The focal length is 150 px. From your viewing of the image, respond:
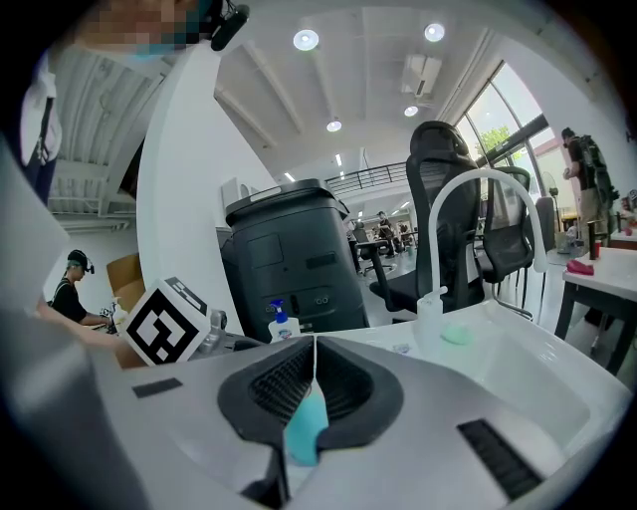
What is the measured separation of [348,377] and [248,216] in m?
0.643

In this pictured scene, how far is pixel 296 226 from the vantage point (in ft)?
1.884

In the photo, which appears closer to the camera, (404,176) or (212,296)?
(212,296)

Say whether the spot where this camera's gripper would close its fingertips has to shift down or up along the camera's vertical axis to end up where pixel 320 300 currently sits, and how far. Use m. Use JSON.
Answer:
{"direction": "down", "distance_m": 0.114}

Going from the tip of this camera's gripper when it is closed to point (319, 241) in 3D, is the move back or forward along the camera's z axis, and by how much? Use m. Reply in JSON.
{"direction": "forward", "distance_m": 0.475}

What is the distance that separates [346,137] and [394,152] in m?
1.802

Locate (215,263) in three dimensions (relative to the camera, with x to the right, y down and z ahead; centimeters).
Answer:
(-37.2, 1.6, 48.1)

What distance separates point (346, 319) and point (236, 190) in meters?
1.368

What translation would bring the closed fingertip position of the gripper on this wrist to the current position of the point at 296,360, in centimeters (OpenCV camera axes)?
(-0.7, 0.9, -2.5)

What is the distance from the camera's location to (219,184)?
1279 millimetres

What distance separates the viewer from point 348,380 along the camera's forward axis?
0.068 meters

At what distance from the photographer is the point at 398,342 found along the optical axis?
1.038 feet

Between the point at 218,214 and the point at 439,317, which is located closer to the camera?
the point at 439,317

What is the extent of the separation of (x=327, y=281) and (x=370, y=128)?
5.946m

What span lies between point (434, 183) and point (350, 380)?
24.34 inches

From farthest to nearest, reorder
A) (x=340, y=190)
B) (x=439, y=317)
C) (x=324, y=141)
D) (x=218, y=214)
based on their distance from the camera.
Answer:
(x=340, y=190), (x=324, y=141), (x=218, y=214), (x=439, y=317)

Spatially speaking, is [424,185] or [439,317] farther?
[424,185]

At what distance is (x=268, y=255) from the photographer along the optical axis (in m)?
0.590

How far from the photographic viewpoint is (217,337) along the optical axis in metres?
0.128

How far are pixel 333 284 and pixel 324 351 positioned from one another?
0.509m

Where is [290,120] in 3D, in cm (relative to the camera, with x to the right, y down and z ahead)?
(-83.4, -409.7, 345.1)

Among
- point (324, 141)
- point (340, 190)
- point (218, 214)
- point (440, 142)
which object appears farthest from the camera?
point (340, 190)

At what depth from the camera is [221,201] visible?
128.0 centimetres

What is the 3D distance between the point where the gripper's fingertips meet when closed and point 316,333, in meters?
0.561

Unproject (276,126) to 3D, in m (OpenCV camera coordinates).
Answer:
(-1.266, -3.990, 3.544)

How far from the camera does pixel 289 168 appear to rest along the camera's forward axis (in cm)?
491.6

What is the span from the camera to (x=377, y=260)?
0.721 m
